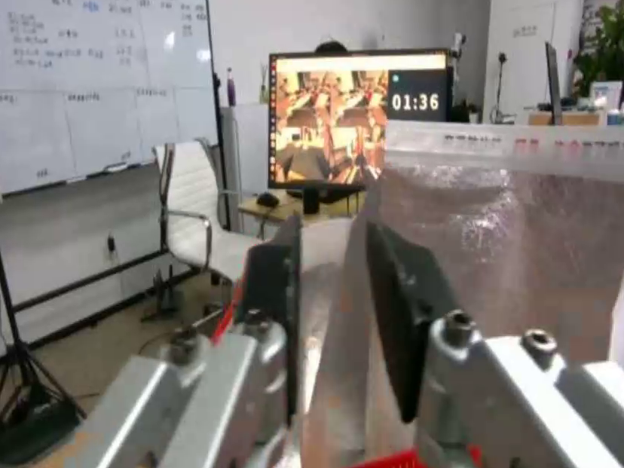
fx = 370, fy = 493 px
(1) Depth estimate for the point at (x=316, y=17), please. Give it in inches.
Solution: 151.7 inches
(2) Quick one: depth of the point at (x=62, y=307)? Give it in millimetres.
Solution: 2417 millimetres
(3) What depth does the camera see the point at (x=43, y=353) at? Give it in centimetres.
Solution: 230.7 centimetres
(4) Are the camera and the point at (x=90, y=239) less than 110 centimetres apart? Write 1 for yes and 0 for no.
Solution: 0
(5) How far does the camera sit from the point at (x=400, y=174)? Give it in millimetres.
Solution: 419 millimetres
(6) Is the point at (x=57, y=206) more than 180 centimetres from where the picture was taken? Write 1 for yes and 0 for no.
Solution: 1
